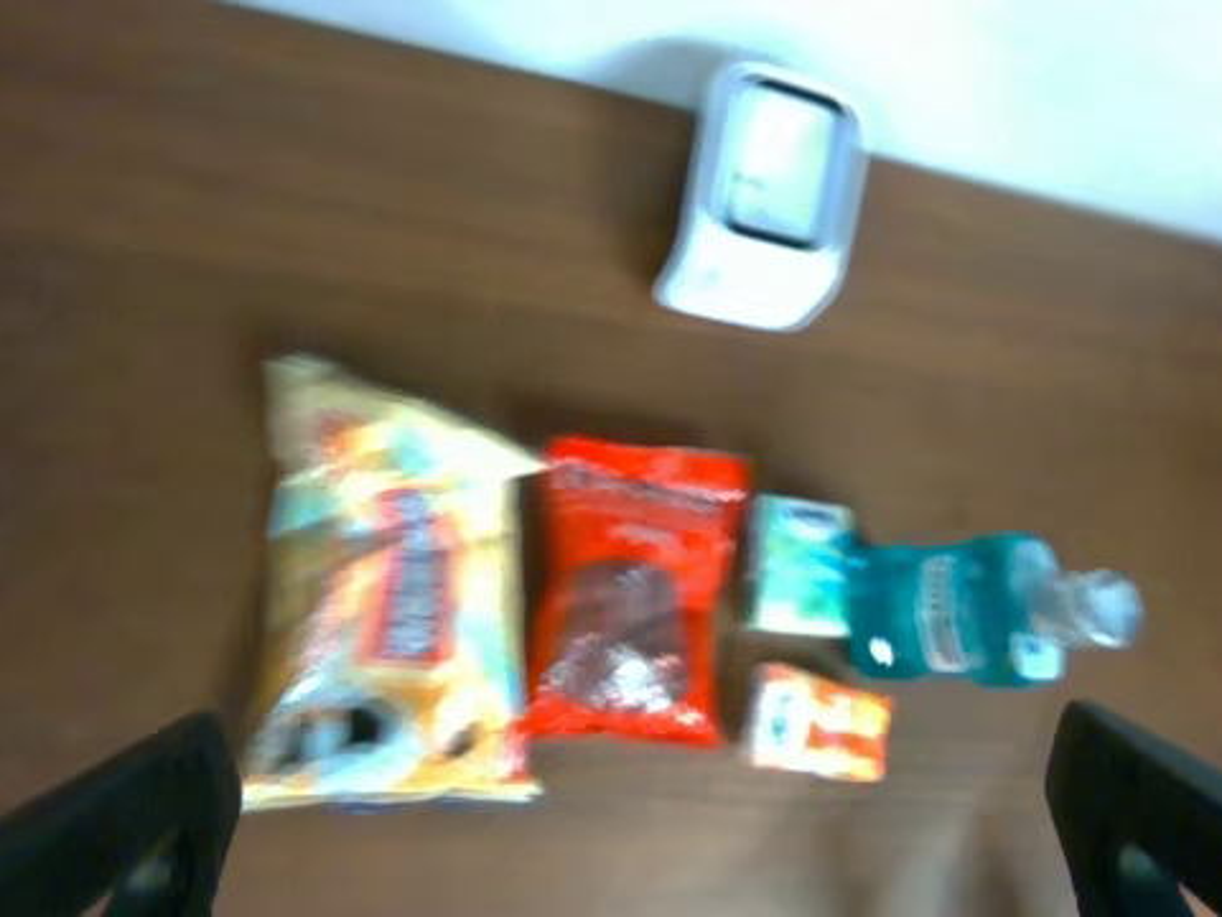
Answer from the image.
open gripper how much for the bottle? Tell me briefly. I'd say 0.07 m.
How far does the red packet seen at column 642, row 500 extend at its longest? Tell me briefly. My estimate is 0.14 m.
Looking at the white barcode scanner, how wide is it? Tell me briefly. I'd put it at 0.10 m.
